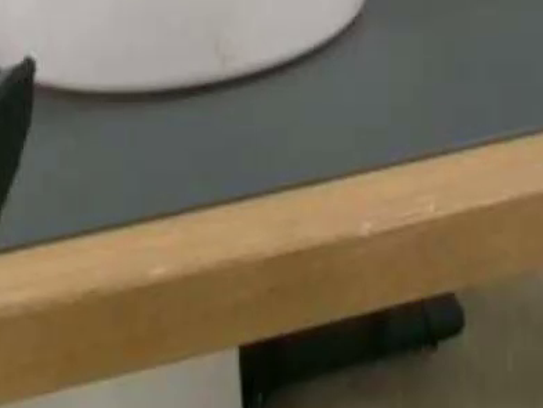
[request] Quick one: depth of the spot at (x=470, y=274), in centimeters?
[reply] 21 centimeters from the camera.
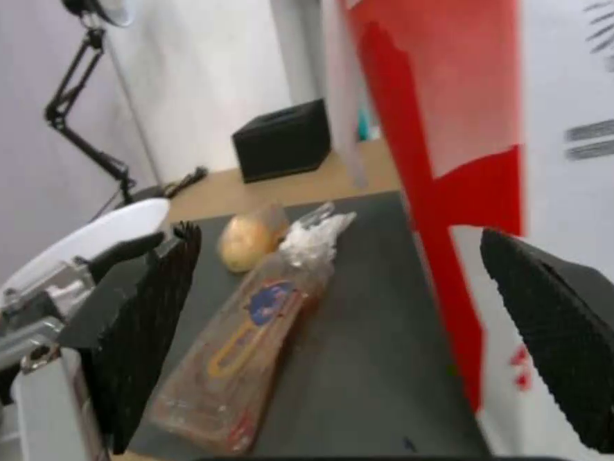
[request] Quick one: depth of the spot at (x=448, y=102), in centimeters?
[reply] 16 centimeters from the camera.
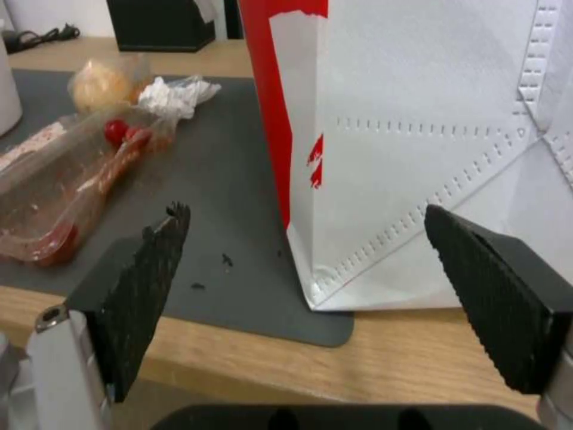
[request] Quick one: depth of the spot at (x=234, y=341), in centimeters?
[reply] 18 centimeters from the camera.
